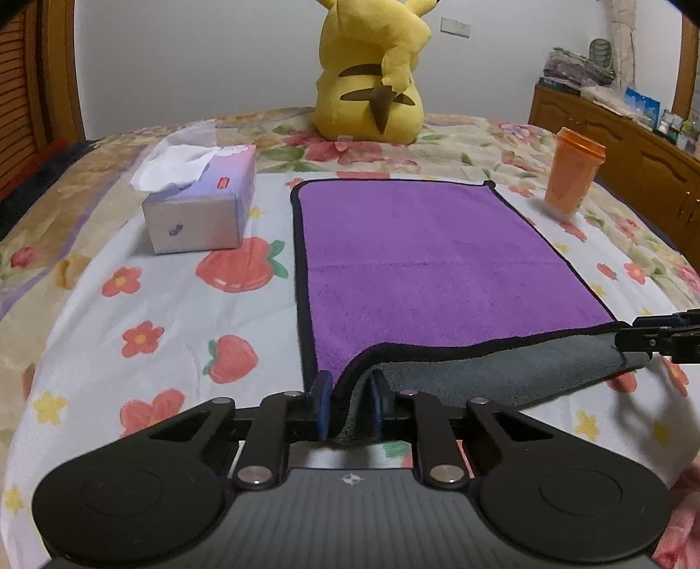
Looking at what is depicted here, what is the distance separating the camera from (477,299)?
257 millimetres

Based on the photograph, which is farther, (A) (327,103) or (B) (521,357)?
(A) (327,103)

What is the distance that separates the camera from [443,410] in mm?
91

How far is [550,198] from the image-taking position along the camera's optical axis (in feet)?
1.372

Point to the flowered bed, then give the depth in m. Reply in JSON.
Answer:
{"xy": [175, 341], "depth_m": 0.202}

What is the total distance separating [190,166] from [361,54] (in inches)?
18.62

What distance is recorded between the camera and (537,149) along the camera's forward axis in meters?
0.826

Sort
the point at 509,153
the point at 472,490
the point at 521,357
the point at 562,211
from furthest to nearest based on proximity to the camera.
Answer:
the point at 509,153, the point at 562,211, the point at 521,357, the point at 472,490

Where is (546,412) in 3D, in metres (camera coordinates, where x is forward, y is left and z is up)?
(0.182, -0.130, -0.073)

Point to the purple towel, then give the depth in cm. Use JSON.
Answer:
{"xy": [437, 262], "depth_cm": 28.9}

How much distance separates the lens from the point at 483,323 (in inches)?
9.30

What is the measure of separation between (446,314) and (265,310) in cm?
13.5

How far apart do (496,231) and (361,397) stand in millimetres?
290

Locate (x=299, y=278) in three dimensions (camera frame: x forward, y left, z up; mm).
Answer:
(255, 42, 20)

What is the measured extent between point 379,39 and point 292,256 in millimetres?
509

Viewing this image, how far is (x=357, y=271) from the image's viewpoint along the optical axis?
10.57 inches

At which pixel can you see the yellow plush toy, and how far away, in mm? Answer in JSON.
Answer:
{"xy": [372, 75], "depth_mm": 534}

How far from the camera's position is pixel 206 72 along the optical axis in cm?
116.7

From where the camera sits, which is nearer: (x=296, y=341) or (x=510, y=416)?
(x=510, y=416)

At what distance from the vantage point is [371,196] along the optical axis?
37.9 cm

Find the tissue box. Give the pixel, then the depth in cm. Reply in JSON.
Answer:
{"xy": [201, 210], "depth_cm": 25.3}
